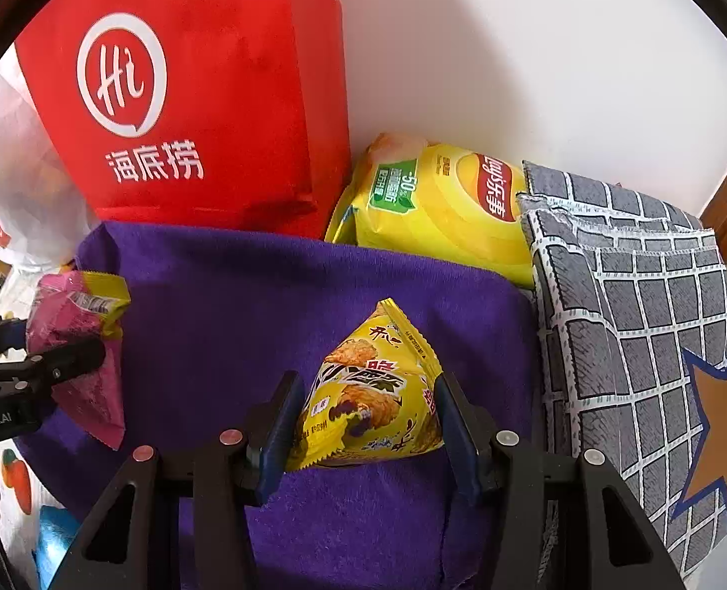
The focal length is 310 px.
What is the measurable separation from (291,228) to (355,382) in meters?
0.122

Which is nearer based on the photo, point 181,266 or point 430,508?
point 430,508

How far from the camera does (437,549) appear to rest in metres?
0.105

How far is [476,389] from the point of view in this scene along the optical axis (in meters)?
0.142

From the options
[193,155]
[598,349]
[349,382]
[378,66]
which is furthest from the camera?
[378,66]

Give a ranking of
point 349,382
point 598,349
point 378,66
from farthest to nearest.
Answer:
point 378,66, point 598,349, point 349,382

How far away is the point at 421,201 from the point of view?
0.182 m

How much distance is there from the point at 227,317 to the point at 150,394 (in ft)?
0.241

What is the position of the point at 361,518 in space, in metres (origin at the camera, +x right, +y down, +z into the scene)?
(-0.001, 0.108, 0.120)

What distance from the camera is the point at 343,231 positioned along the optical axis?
18.4 centimetres

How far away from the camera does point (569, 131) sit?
193 mm

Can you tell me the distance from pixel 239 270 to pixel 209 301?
3.0 centimetres

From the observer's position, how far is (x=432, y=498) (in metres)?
0.121

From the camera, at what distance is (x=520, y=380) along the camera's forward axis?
0.429 feet

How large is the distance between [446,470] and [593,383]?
0.264 feet

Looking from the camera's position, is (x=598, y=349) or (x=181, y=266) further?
(x=181, y=266)

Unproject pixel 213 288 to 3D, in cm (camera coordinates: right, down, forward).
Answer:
(-10.1, -0.5, 19.1)

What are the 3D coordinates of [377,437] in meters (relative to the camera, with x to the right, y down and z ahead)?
(0.004, 0.040, 0.080)

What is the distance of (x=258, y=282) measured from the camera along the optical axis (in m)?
0.189

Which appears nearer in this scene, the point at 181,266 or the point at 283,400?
the point at 283,400

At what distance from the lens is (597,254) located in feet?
0.537

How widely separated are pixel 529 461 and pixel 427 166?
0.185 meters

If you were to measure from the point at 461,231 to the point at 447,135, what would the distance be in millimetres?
105
